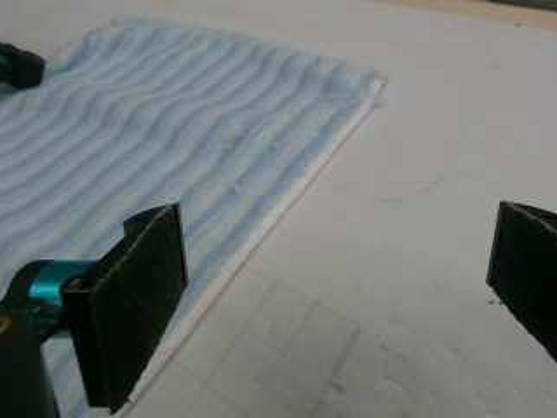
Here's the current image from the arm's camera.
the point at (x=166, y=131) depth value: 24.0 centimetres
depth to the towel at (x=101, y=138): 24.4 centimetres
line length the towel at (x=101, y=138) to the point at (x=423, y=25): 24.6 centimetres
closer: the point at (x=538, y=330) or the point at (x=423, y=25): the point at (x=538, y=330)
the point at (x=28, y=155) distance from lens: 24.1 centimetres
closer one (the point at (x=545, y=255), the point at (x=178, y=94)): the point at (x=545, y=255)
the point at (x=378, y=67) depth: 25.6 centimetres
